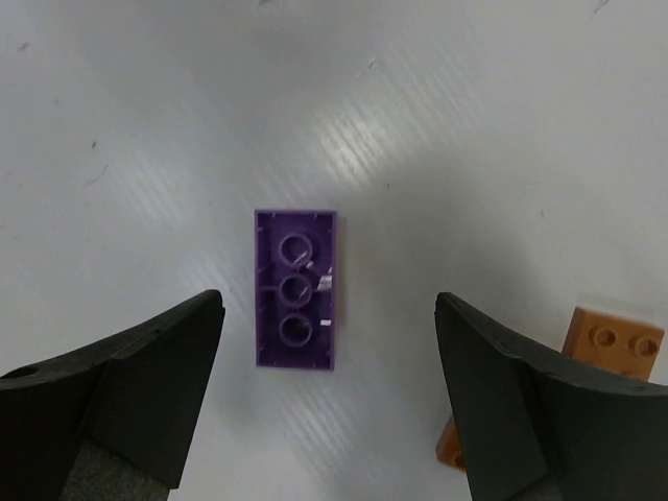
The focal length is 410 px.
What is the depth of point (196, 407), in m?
0.123
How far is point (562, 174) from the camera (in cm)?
16.4
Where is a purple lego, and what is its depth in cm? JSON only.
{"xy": [295, 240], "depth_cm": 15.9}
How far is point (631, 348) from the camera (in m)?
0.160
